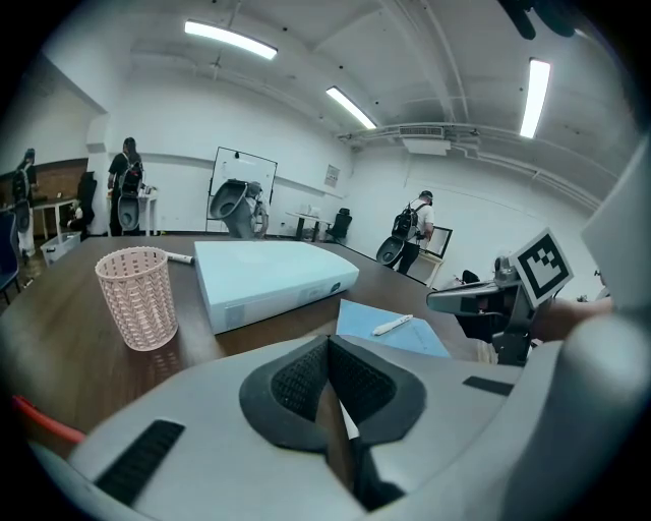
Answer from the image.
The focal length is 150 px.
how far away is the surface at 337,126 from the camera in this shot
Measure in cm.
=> roughly 303.5 centimetres
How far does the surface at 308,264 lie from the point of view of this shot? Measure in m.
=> roughly 0.317 metres
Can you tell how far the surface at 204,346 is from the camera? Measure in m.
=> roughly 0.143 metres
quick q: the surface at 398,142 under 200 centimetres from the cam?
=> no
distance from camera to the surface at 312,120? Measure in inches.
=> roughly 114.3 inches
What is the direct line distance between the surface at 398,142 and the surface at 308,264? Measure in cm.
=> roughly 455.4 centimetres
